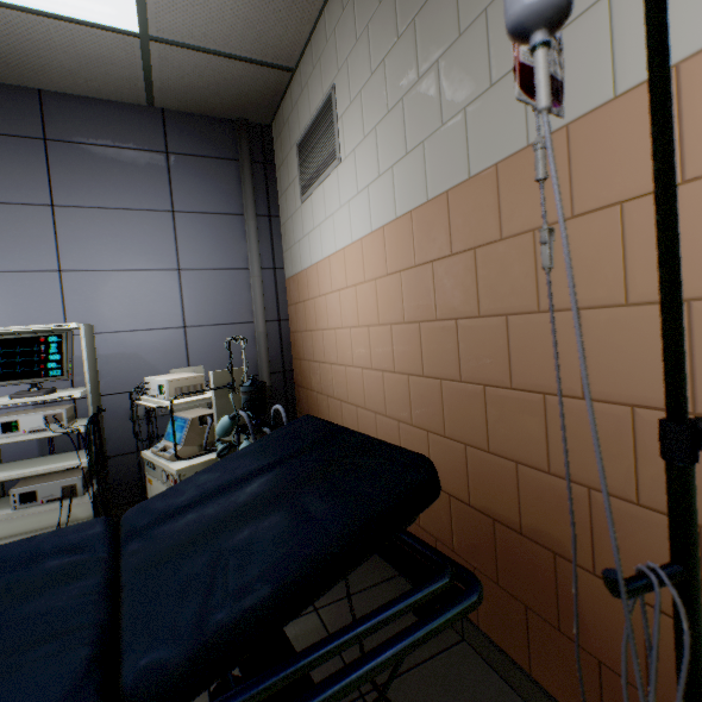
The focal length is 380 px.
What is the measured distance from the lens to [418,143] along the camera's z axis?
1.59 metres

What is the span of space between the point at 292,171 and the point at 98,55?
1429mm

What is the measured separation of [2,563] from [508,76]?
1.97m

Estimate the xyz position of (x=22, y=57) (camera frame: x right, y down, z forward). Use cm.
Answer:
(-216, -193, 249)

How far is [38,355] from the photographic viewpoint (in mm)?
2366

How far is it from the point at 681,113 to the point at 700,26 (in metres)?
0.16

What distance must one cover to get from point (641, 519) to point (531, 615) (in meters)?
0.61

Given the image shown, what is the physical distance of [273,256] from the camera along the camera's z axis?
3.56 m

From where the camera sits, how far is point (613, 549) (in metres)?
0.34

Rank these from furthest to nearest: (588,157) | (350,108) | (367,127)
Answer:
(350,108) > (367,127) > (588,157)

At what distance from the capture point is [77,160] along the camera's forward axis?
9.57ft

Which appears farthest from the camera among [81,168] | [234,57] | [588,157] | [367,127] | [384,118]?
[81,168]

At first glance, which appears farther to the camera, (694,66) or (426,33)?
(426,33)

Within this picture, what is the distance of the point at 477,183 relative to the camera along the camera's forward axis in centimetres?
131

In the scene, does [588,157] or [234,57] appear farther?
[234,57]

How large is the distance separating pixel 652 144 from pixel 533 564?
1.33 metres

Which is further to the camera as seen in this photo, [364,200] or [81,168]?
[81,168]

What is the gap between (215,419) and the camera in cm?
215

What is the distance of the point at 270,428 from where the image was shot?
2009 mm

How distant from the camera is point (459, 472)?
1572 mm

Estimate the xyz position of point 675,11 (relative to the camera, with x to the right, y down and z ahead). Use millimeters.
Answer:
(684, -717, 768)

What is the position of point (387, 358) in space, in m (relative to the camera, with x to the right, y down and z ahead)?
(0.19, 0.04, 2.02)

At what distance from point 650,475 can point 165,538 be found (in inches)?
47.7
